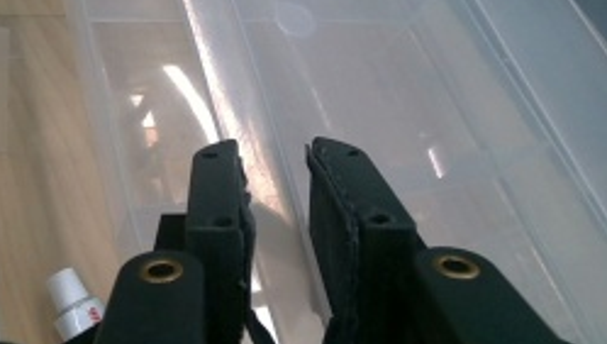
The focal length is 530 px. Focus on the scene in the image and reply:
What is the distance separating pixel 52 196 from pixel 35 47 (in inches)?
3.77

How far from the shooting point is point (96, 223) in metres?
0.258

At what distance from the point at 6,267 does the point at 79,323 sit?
1.96 inches

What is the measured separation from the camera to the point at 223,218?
0.267 ft

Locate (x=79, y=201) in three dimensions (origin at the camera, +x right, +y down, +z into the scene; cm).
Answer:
(-11.5, 1.5, 25.9)

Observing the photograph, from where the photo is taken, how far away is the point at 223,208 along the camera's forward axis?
0.274 ft

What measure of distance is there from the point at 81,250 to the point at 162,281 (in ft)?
0.665

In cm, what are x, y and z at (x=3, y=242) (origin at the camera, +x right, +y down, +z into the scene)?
(-14.0, 3.4, 23.3)

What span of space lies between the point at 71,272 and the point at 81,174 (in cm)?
6.1

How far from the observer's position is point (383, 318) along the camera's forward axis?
3.25 inches

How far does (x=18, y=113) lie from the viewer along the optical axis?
0.265m

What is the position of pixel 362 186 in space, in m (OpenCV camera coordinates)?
(0.009, 0.002, 0.091)

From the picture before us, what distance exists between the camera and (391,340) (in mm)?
83

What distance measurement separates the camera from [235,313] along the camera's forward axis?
7.9 cm

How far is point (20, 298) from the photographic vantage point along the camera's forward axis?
0.742ft

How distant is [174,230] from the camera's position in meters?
0.088
